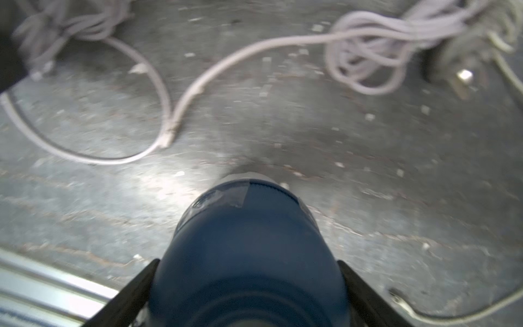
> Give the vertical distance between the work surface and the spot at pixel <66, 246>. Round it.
0 cm.
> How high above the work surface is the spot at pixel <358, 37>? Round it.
2 cm.
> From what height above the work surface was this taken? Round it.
17 cm.
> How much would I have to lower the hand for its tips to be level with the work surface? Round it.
8 cm.
